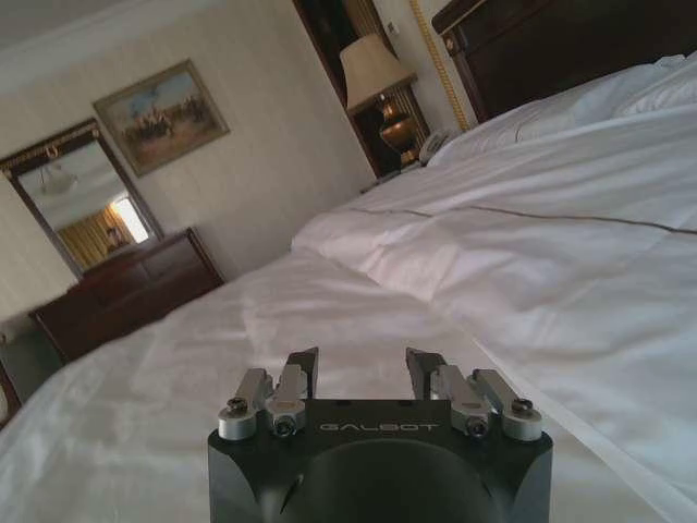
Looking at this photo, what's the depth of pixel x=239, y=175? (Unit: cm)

Depth: 350.7 cm.

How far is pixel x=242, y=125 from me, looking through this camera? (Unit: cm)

Estimated at 347.2 cm.

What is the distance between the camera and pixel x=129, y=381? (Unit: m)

Close to 0.964 m.

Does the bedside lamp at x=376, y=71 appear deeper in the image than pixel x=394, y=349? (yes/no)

Yes

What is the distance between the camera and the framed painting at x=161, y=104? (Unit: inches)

It's about 129.4 in away.

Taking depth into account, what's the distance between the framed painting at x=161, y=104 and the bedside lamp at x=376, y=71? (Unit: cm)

Looks like 189.1 cm.

